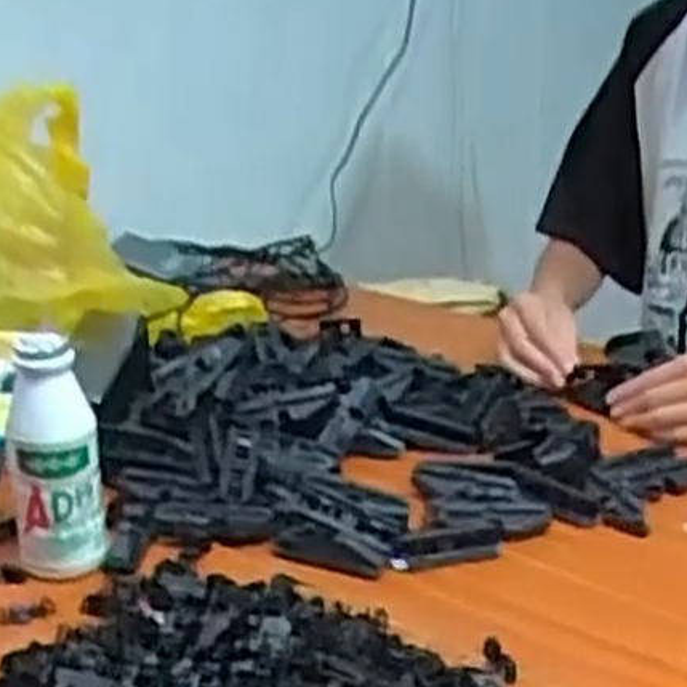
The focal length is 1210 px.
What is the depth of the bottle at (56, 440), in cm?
70.7
